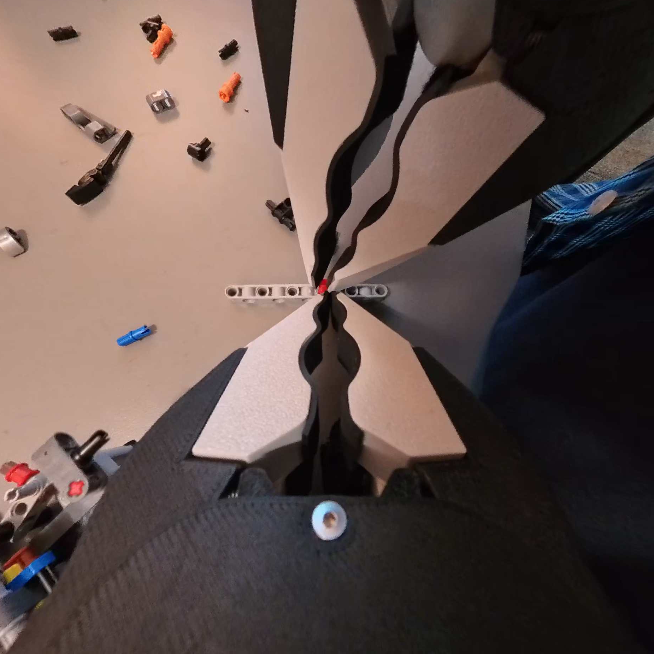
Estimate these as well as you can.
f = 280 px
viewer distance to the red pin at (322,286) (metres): 0.14
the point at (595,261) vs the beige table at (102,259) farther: beige table at (102,259)
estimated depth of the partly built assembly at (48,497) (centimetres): 12
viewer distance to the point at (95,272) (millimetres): 161
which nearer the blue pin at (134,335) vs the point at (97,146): blue pin at (134,335)
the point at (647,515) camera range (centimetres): 9
